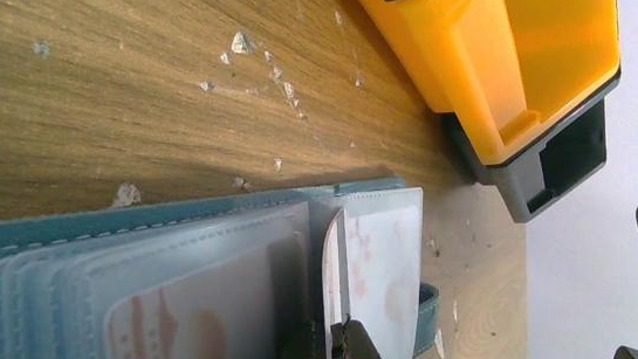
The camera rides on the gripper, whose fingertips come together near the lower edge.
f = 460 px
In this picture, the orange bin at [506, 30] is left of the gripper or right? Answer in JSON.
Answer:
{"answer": "right"}
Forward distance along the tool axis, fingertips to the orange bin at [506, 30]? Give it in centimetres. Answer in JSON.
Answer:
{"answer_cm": 7.6}
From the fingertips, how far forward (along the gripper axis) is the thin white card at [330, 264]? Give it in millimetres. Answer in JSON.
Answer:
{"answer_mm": 19}
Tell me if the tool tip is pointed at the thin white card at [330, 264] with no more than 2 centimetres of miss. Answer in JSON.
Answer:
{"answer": true}
